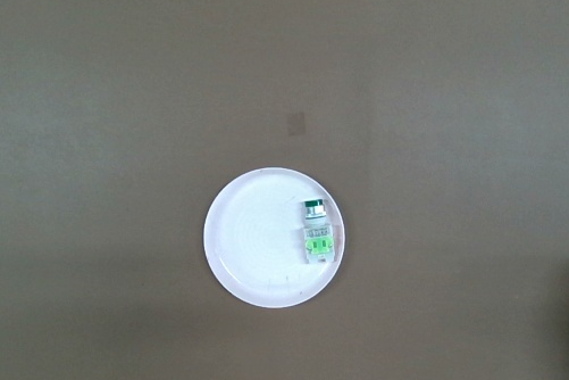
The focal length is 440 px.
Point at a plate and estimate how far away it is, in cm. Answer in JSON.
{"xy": [257, 215], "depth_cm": 58.7}
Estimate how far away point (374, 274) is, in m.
0.60
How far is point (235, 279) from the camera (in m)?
0.60
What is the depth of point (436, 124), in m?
0.57
